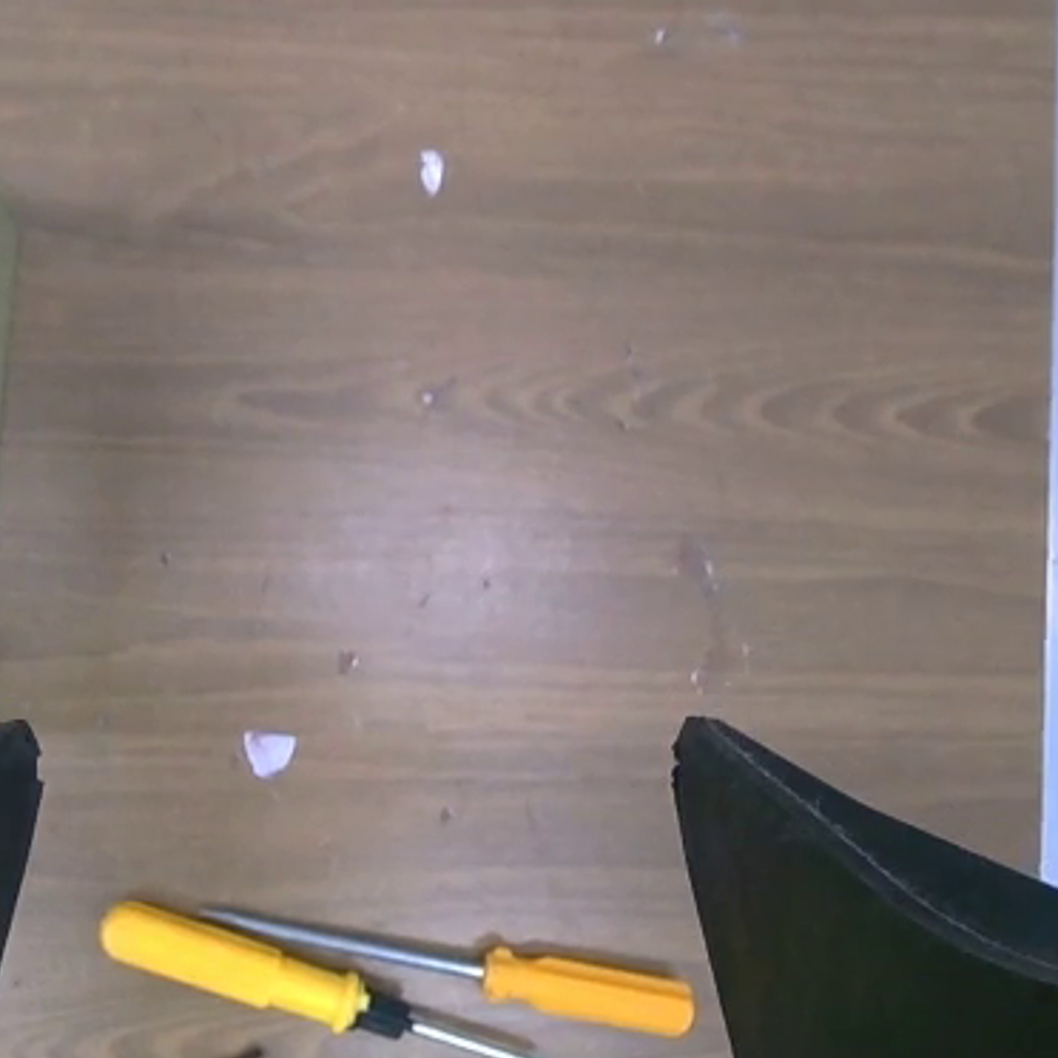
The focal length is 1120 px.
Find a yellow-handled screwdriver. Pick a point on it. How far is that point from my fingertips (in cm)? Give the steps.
Where the fingertips would meet: at (351, 748), depth ≈ 14.9 cm
Yellow-handled screwdriver: at (575, 991), depth ≈ 35.6 cm
Forward = object depth − fingertip depth = 35.6 − 14.9 = 20.7 cm
Right of the fingertips ≈ 6.3 cm
Down from the fingertips ≈ 10.5 cm
Straight-line distance = √(forward² + right² + down²) = √(20.7² + 6.3² + 10.5²) = 24.1 cm
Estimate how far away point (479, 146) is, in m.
0.373
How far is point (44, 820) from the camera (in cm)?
35.3
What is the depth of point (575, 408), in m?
0.374
